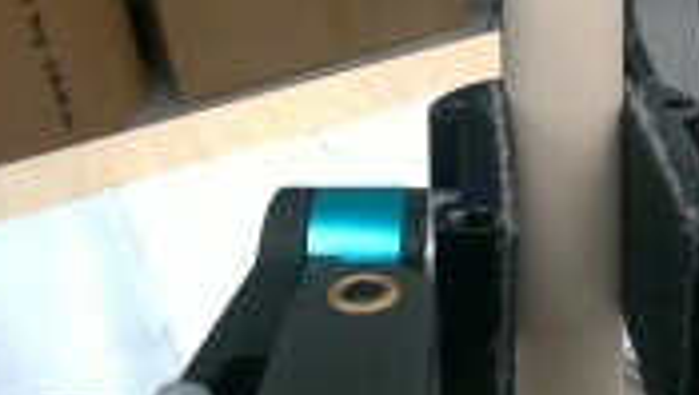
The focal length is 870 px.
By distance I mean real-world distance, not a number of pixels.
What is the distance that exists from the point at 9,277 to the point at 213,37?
57.43 inches

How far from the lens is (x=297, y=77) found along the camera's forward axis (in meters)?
2.05

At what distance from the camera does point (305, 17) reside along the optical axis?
77.72 inches

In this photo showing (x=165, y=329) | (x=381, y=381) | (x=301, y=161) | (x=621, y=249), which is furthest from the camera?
(x=301, y=161)

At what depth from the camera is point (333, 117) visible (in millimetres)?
615

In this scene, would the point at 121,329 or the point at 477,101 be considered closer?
the point at 477,101

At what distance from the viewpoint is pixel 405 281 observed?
69 mm

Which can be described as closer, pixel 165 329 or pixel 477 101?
pixel 477 101

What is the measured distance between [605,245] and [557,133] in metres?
0.01

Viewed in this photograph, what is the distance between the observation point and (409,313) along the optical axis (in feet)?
0.21

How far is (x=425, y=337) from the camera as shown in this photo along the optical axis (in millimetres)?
62

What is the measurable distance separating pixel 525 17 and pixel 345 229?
30mm

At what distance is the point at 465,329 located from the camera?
77 mm

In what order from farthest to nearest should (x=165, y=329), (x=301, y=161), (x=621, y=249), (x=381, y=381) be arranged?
1. (x=301, y=161)
2. (x=165, y=329)
3. (x=621, y=249)
4. (x=381, y=381)

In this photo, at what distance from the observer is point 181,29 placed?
1857mm

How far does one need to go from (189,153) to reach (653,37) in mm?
1732

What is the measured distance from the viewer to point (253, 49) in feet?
6.42

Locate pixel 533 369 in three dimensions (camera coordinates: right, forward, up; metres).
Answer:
(0.020, 0.096, -0.019)

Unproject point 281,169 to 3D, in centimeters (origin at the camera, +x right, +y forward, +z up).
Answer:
(-4.0, 55.2, 1.8)

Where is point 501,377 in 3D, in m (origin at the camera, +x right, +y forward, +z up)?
(0.014, 0.079, -0.016)

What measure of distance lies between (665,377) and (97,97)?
1.80 metres

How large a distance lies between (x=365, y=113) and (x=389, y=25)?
1528 mm
